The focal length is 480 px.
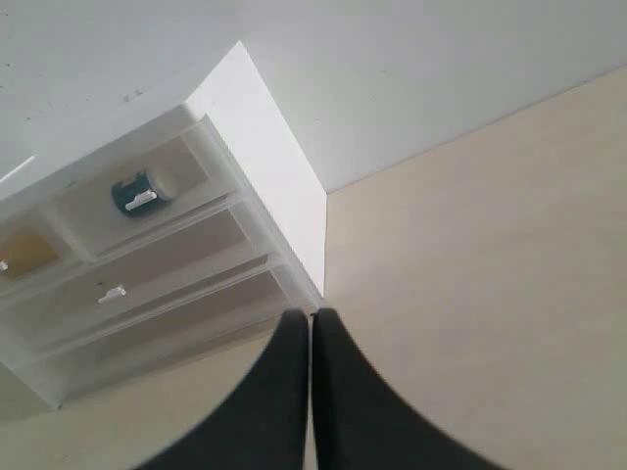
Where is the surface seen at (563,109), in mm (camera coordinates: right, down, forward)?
(298, -127, 578)

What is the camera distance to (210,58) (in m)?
0.556

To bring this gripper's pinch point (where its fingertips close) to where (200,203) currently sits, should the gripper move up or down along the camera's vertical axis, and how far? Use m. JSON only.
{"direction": "up", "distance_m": 0.044}

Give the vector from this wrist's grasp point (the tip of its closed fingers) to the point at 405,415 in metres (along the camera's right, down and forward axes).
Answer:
(0.014, -0.002, -0.048)

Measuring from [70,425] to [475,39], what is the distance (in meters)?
0.629

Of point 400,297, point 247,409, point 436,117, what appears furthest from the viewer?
point 436,117

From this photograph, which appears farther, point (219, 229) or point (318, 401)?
point (219, 229)

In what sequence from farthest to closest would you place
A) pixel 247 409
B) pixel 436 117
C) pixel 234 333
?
pixel 436 117, pixel 234 333, pixel 247 409

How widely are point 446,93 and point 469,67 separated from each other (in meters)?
0.039

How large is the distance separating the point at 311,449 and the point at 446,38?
460 mm

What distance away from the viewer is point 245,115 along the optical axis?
48.7 centimetres

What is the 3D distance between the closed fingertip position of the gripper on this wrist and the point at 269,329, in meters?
0.393

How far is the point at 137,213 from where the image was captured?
1.455 ft

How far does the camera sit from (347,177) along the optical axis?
2.197 ft

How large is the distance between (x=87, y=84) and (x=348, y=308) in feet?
1.430

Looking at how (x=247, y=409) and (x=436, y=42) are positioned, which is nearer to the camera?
(x=247, y=409)

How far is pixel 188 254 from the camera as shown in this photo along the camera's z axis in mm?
466

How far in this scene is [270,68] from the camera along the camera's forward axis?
1.941 ft

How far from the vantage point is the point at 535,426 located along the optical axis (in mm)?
290

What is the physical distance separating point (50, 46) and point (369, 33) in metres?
0.386

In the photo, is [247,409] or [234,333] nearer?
[247,409]

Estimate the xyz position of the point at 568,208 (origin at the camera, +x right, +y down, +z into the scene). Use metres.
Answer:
(0.229, -0.007, 0.435)

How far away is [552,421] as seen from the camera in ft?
0.943

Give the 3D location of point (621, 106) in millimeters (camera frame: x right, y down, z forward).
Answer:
(335, -119, 528)

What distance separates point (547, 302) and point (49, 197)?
42.2 cm

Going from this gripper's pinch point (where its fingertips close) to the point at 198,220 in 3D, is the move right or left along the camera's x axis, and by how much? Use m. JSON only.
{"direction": "left", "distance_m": 0.104}

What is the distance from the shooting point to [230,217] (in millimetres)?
442
